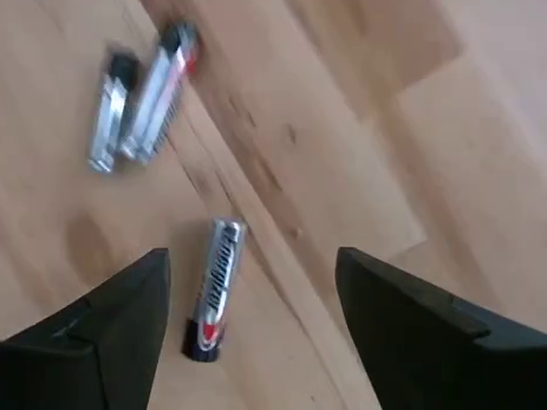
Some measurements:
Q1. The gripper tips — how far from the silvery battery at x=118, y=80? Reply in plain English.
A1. The gap is 0.083 m.

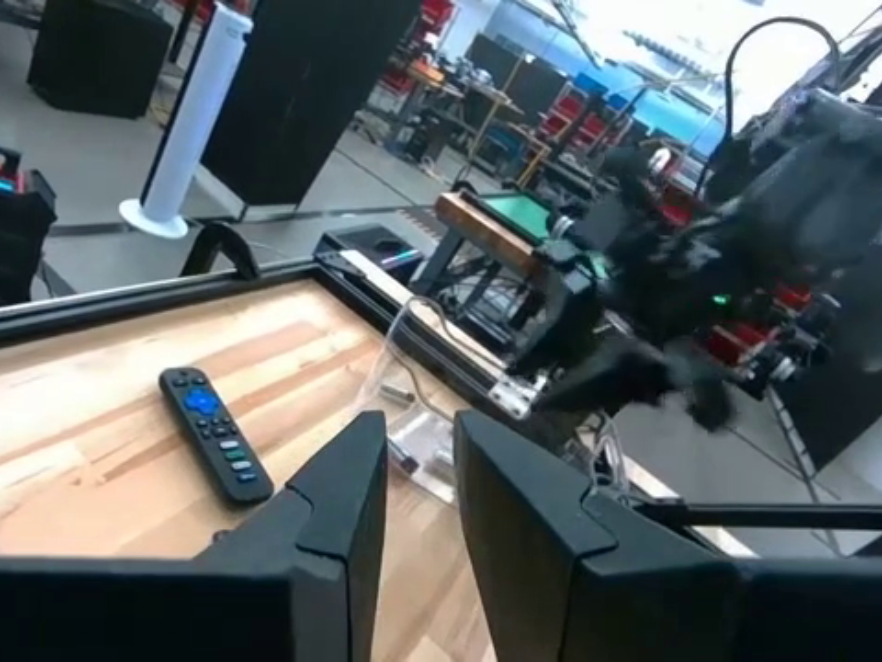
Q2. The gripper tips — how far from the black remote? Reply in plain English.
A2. The gap is 0.380 m.

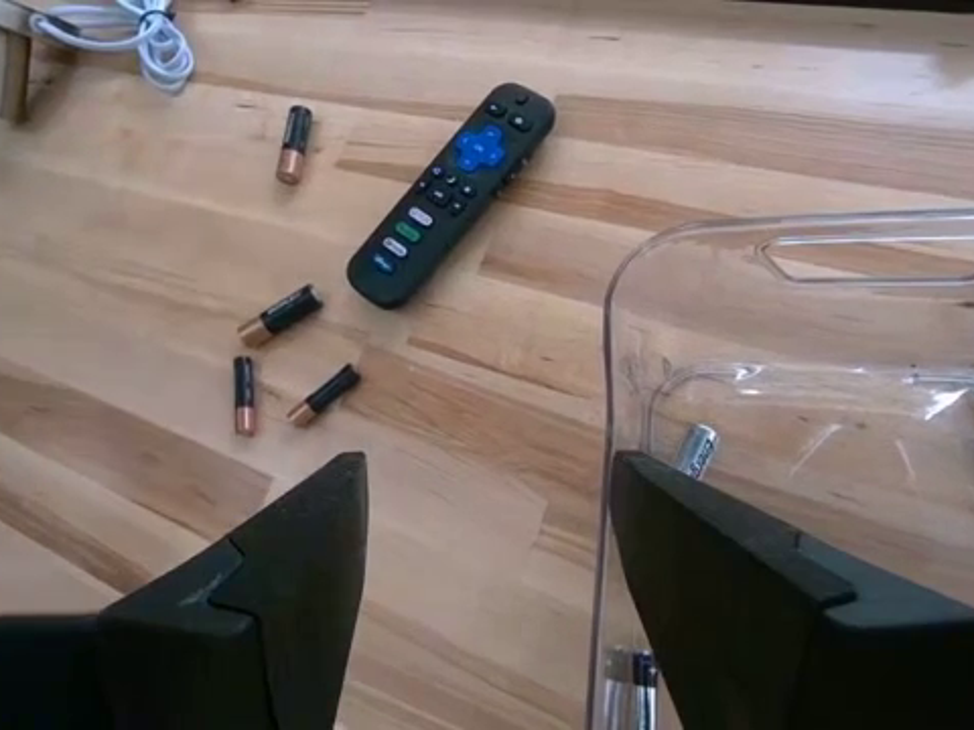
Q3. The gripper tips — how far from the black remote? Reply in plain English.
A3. The gap is 0.264 m.

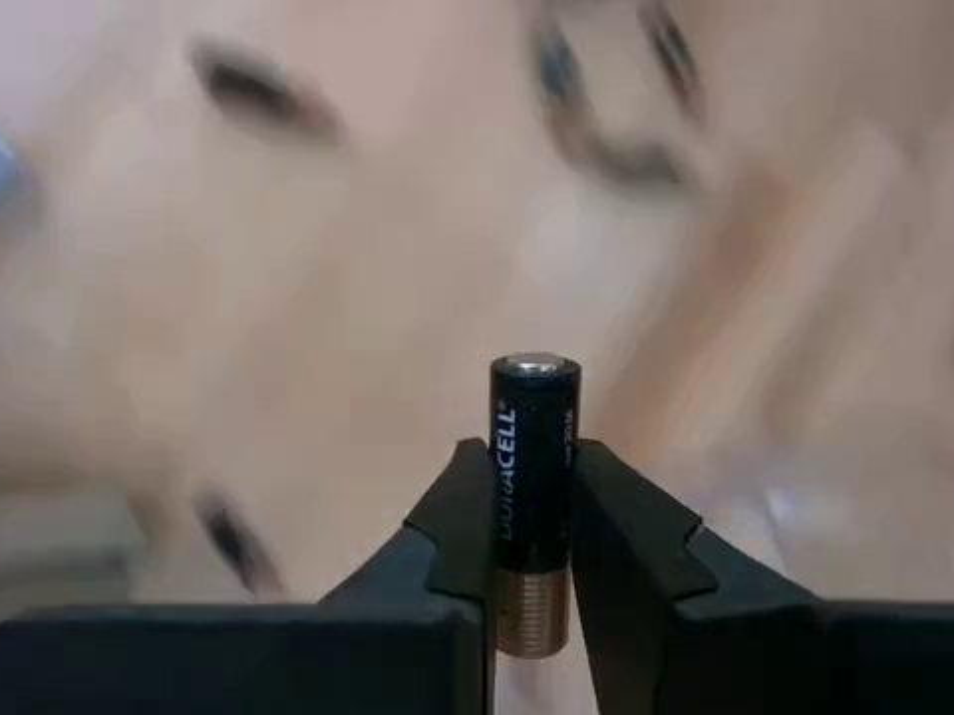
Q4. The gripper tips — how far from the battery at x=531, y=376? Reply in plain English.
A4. The gap is 0.026 m.

